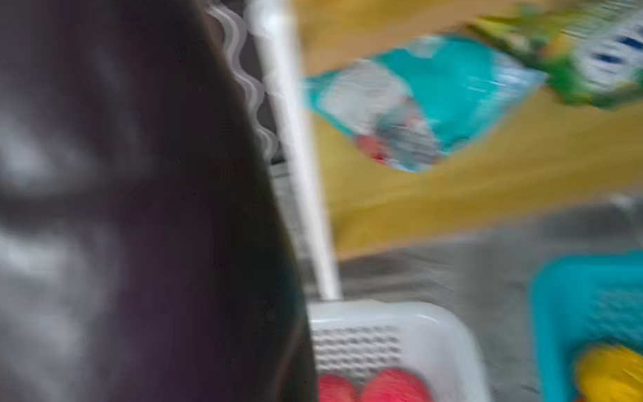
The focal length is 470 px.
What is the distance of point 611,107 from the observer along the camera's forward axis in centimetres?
38.1

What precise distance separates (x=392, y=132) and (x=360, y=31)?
0.164 metres

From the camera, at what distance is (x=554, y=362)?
13.98 inches

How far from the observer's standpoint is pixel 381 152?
371mm

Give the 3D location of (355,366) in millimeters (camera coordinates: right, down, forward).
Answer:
(26, 140, 431)

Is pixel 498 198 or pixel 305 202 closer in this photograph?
pixel 305 202

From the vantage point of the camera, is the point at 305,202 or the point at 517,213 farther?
the point at 517,213

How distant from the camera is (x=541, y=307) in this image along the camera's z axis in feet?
1.242

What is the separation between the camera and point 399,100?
38.4cm

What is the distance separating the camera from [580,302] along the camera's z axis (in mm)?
410

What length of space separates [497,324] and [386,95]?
23.4 cm

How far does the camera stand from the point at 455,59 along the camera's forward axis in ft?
1.255

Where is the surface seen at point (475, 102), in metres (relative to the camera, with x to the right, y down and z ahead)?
(0.104, -0.065, 0.379)

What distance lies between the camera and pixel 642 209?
0.526m

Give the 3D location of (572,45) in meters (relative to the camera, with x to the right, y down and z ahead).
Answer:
(0.168, -0.101, 0.389)

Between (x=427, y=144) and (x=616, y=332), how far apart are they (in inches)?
8.13

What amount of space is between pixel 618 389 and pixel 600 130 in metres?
0.174

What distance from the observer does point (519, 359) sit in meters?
0.460

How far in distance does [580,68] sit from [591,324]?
18.5cm

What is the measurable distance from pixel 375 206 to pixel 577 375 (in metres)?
0.202
